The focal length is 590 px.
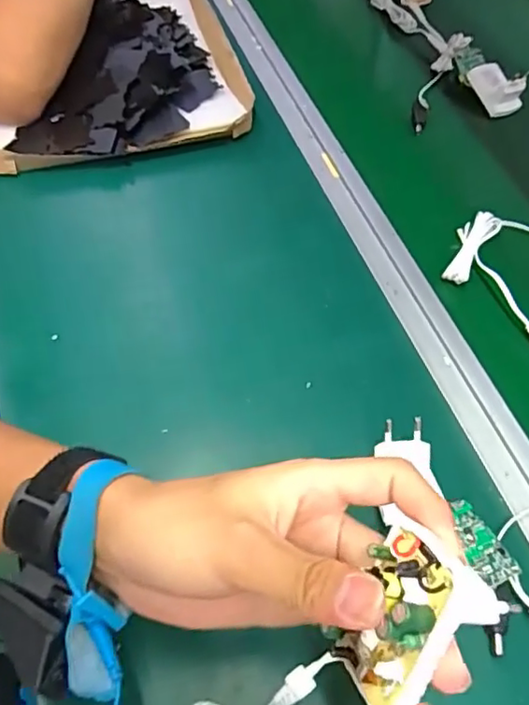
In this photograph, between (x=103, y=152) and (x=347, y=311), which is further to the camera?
(x=103, y=152)

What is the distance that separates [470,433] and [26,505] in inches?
11.42

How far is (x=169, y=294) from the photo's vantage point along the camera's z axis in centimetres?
48.5

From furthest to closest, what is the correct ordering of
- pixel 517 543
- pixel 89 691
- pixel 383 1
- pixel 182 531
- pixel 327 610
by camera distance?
pixel 383 1, pixel 517 543, pixel 89 691, pixel 182 531, pixel 327 610

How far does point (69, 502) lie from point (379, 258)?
0.331 meters

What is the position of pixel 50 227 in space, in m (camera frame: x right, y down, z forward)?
(-0.183, -0.107, 0.516)

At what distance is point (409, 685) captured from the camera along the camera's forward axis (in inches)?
7.47

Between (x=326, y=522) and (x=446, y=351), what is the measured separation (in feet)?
0.849

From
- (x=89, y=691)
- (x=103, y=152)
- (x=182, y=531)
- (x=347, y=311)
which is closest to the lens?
(x=182, y=531)

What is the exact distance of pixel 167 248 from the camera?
51.0 cm

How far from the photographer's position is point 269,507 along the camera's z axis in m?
0.225

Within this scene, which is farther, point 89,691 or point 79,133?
point 79,133

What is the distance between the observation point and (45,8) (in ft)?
1.776

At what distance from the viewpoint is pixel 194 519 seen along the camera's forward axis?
8.53 inches

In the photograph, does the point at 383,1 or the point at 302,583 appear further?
the point at 383,1

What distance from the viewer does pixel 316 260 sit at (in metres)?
0.484

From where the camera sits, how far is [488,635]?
1.091 feet

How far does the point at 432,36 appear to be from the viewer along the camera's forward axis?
0.676 meters

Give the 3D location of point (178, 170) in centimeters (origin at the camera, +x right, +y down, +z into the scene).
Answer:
(-8.0, -17.2, 56.3)

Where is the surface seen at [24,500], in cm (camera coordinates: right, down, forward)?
(-10.6, 6.6, 26.8)

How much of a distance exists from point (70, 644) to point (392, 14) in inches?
29.37

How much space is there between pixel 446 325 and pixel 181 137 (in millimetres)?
311

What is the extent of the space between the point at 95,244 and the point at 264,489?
348 millimetres
